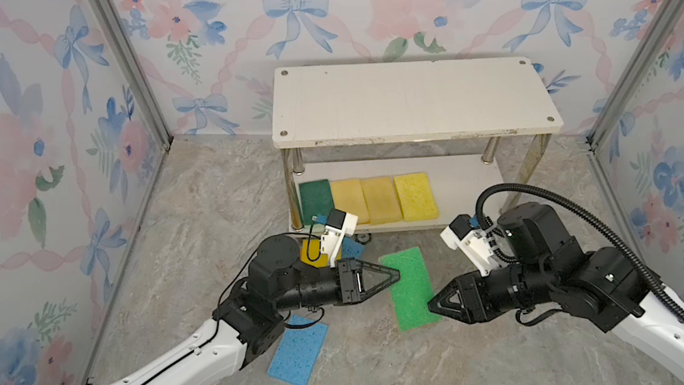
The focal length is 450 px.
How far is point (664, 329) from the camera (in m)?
0.453
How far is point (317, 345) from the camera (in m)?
0.865
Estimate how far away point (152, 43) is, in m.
1.040
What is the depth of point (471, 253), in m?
0.636
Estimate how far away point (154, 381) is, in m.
0.483
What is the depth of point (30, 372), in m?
0.756
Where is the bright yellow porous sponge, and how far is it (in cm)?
(417, 201), 100.3 cm
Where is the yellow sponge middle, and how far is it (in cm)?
(383, 206), 99.0 cm
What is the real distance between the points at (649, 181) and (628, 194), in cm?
8.0
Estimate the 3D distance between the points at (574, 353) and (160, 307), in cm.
83.0
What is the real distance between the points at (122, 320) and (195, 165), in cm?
42.3
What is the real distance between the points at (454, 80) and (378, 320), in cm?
49.3
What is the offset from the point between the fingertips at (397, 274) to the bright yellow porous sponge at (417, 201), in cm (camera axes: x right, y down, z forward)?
7.2, -10.3, 29.6
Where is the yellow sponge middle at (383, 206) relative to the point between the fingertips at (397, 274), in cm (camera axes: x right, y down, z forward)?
-0.5, -9.3, 28.3
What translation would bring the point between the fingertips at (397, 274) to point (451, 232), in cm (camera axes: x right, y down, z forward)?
7.4, -7.1, -5.0
